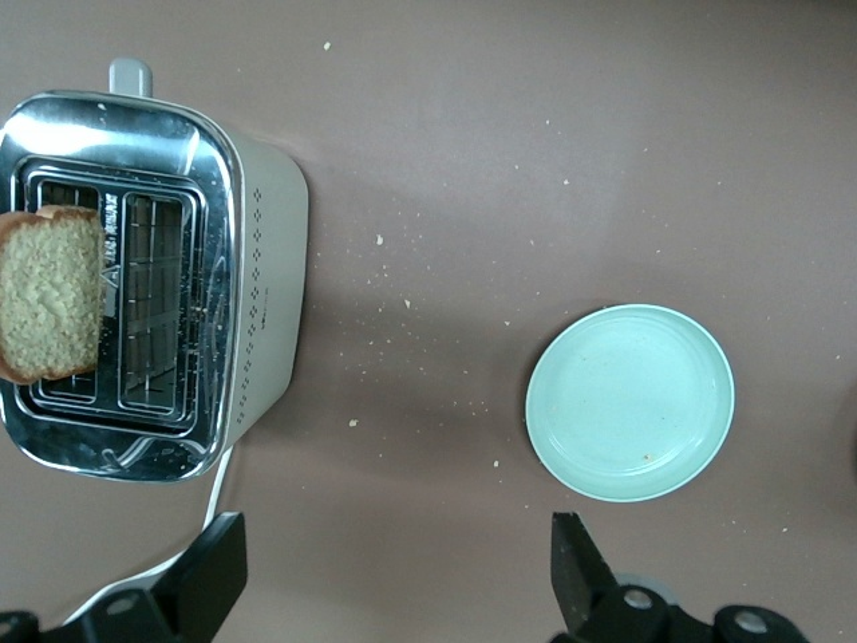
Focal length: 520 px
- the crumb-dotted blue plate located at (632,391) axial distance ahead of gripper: 34.7 cm.
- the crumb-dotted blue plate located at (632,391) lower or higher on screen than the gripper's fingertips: Higher.
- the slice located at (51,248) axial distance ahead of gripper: 14.8 cm.
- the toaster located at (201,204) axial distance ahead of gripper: 16.0 cm.
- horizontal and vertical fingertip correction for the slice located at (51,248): Left 21.5 cm; up 9.6 cm.
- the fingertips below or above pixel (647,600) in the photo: Above.
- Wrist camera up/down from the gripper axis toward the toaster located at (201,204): Up.
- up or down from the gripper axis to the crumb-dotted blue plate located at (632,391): Down.
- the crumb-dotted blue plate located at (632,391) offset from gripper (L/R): Right 20.7 cm.
